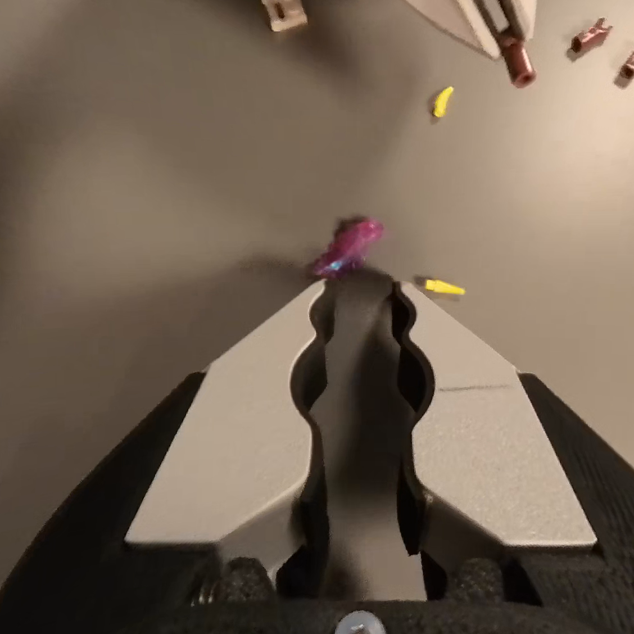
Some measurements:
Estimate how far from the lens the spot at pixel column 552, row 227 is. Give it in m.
0.148 m

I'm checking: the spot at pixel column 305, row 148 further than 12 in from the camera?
No

